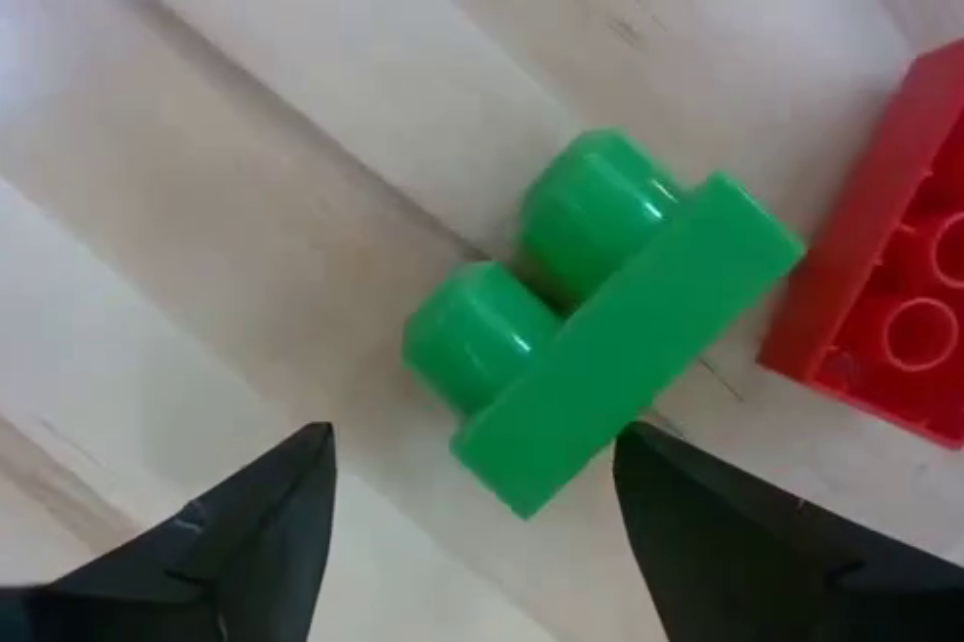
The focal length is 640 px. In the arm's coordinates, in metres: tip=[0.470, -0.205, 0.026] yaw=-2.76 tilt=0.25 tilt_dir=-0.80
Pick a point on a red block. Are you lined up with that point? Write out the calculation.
Red block: at (922, 293)
Where the gripper would land: (490, 451)
Gap right in the image ≈ 0.074 m
Gap up in the image ≈ 0.027 m
Image right, in the arm's axes = (cos(yaw), sin(yaw)) = (cos(-2.76), sin(-2.76)) = (-0.928, -0.372)
Image up, in the arm's axes = (-sin(yaw), cos(yaw)) = (0.372, -0.928)
Move = gap right × image right + gap up × image up = 0.074 × (-0.928, -0.372) + 0.027 × (0.372, -0.928) = (-0.059, -0.053) m
Target = tip + move = (0.470, -0.205) + (-0.059, -0.053) = (0.411, -0.258) m
Length of the move = √((-0.059)² + (-0.053)²) = 0.079 m
Lined up (within 0.02 m)? 0.079 ≥ 0.02, so no
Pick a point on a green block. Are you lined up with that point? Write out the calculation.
Green block: at (602, 321)
Where the gripper would land: (490, 451)
Gap right in the image ≈ 0.018 m
Gap up in the image ≈ 0.023 m
Image right, in the arm's axes = (cos(yaw), sin(yaw)) = (cos(-2.76), sin(-2.76)) = (-0.928, -0.372)
Image up, in the arm's axes = (-sin(yaw), cos(yaw)) = (0.372, -0.928)
Move = gap right × image right + gap up × image up = 0.018 × (-0.928, -0.372) + 0.023 × (0.372, -0.928) = (-0.008, -0.028) m
Target = tip + move = (0.470, -0.205) + (-0.008, -0.028) = (0.462, -0.233) m
Length of the move = √((-0.008)² + (-0.028)²) = 0.029 m
Lined up (within 0.02 m)? 0.029 ≥ 0.02, so no
